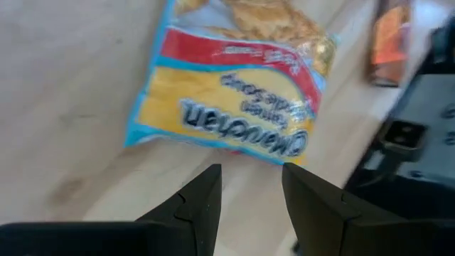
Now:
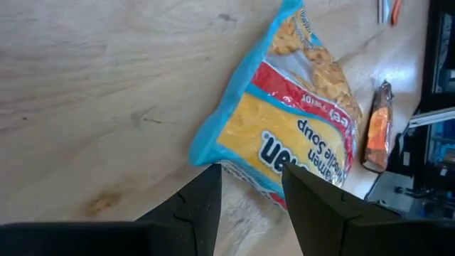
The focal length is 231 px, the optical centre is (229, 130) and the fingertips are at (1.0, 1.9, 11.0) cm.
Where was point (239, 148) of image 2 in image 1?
[161, 122]
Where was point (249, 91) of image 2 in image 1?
[160, 64]
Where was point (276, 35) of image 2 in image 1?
out of view
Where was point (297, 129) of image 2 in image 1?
[222, 86]
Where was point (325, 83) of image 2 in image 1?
[252, 24]
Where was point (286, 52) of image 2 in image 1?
[196, 6]
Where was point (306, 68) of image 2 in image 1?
[225, 15]
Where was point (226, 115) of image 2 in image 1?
[141, 95]
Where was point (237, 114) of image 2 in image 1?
[153, 91]
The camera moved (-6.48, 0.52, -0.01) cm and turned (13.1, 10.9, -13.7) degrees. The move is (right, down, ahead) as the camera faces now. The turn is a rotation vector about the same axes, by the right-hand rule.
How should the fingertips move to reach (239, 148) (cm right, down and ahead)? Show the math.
Match in image 1: (161, 122)
Lens distortion: small
With the camera's turn undone = (161, 122) rotated by (-13.1, -10.9, 13.7) degrees = (107, 153)
Shift in x = 107 − 239 = -132 px
Pixels from centre = 107 − 229 = -122 px
Depth = (focal length × move right − pixels from centre × move ahead) ÷ shift = (231 × (-6.48) − (-122) × (-0.01)) ÷ (-132) = (-1496.88 − 1.22) ÷ (-132) = -1498.1 ÷ (-132) = 11.3 cm
Right of the camera = (x − centre x) × depth ÷ focal length = (239 − 229) × 11.3 ÷ 231 = 0.5 cm
Down from the camera = (y − centre y) × depth ÷ focal length = (148 − 130) × 11.3 ÷ 231 = 0.9 cm
From the fingertips = (right, down, depth) − fingertips = (0.5, 0.9, 11.3) − (1.0, 1.9, 11.0) = (-0.5, -1.0, 0.3) cm
Between the fingers? maybe
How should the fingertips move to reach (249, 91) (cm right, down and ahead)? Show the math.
Match in image 1: (160, 64)
Lens distortion: small
With the camera's turn undone = (160, 64) rotated by (-13.1, -10.9, 13.7) degrees = (126, 96)
Shift in x = 126 − 249 = -123 px
Pixels from centre = 126 − 229 = -103 px
Depth = (focal length × move right − pixels from centre × move ahead) ÷ shift = (231 × (-6.48) − (-103) × (-0.01)) ÷ (-123) = (-1496.88 − 1.03) ÷ (-123) = -1497.91 ÷ (-123) = 12.2 cm
Right of the camera = (x − centre x) × depth ÷ focal length = (249 − 229) × 12.2 ÷ 231 = 1.1 cm
Down from the camera = (y − centre y) × depth ÷ focal length = (91 − 130) × 12.2 ÷ 231 = -2.1 cm
From the fingertips = (right, down, depth) − fingertips = (1.1, -2.1, 12.2) − (1.0, 1.9, 11.0) = (0.1, -4.0, 1.2) cm
Between the fingers? no
